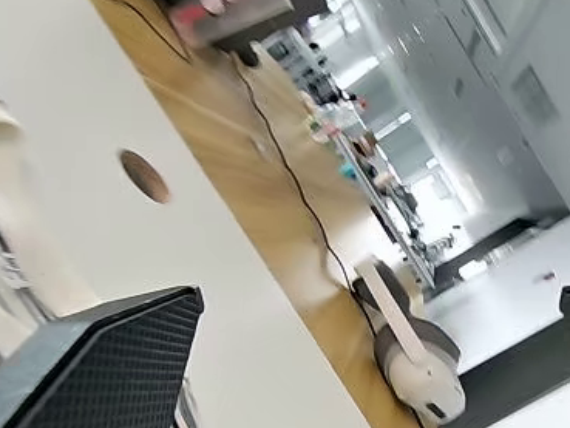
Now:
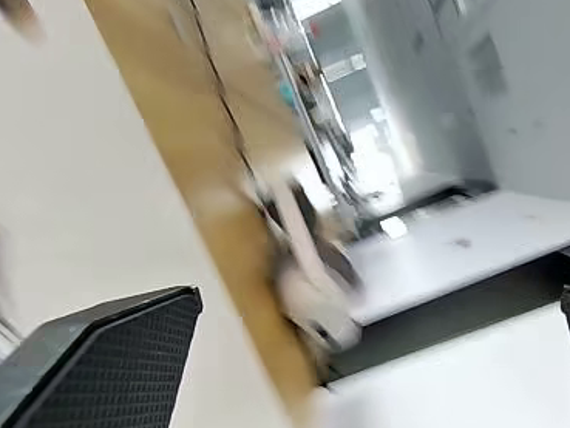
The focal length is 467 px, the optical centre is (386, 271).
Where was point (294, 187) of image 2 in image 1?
[375, 264]
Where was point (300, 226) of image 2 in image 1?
[390, 304]
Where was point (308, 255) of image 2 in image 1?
[405, 334]
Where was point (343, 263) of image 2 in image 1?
[439, 333]
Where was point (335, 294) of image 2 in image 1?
[439, 369]
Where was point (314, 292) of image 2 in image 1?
[420, 372]
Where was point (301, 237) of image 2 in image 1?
[394, 315]
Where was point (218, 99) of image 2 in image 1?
[300, 200]
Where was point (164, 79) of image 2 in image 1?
[259, 200]
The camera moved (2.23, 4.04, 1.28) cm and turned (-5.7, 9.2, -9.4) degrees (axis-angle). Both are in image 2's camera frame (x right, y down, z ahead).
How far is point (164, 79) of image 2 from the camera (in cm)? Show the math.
In image 1: (259, 200)
Lens distortion: small
Without the rotation = (259, 200) rotated by (5.7, -9.2, 9.4) degrees = (189, 118)
Parallax in y = 118 − 79 = 39 px
Pixels from centre = 118 − 271 = -153 px
Depth = (focal length × move down − pixels from centre × move ahead) / parallax = (467 × 4.04 − (-153) × 1.28) / 39 = (1886.68 − (-195.84)) / 39 = 2082.52 / 39 = 53.4 cm
